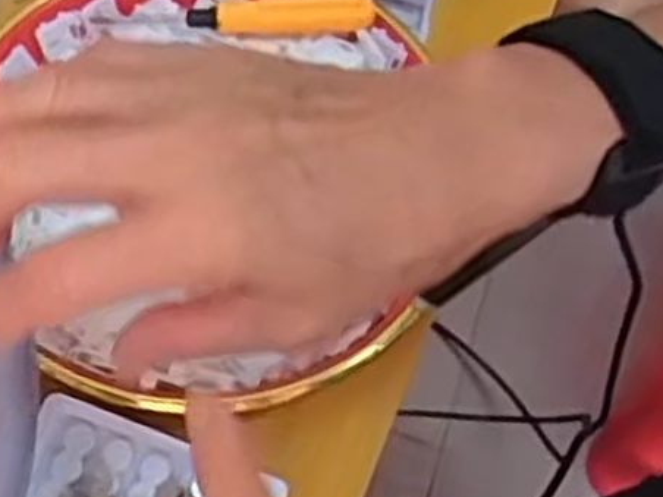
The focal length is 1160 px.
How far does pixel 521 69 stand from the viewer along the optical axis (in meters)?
0.32

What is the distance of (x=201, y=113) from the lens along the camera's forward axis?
28.4 centimetres

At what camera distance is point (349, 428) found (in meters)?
0.43

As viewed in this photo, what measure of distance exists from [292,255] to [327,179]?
0.066ft

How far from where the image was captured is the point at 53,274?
0.892ft

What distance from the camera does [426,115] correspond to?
0.30 meters

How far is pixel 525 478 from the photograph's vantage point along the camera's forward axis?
966 mm

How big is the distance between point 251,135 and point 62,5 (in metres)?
0.28

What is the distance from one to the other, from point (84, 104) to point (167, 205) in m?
0.04

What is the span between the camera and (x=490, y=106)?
0.31 m

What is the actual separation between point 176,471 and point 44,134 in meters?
0.18

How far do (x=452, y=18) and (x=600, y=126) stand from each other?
1.081 ft

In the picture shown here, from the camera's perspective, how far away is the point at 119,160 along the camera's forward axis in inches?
10.80

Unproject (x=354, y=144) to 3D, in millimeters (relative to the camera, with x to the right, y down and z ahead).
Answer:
(5, -26, 289)

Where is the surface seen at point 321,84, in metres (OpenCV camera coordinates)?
(-0.003, -0.042, 0.301)

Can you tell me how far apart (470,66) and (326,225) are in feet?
0.22

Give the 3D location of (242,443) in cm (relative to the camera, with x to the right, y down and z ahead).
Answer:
(-1.9, 4.2, 24.8)

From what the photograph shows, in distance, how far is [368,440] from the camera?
43.5cm
